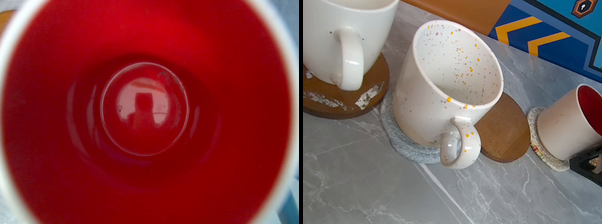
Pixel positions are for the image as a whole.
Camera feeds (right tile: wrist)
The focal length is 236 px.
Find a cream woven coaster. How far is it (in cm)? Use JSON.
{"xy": [538, 147], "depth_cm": 36.0}
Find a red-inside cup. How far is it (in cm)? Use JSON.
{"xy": [573, 125], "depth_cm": 31.6}
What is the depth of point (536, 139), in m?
0.365
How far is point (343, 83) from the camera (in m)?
0.165
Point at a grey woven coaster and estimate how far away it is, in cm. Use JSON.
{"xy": [402, 148], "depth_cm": 24.9}
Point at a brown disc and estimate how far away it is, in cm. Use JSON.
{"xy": [303, 90], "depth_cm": 21.9}
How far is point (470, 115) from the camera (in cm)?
20.0
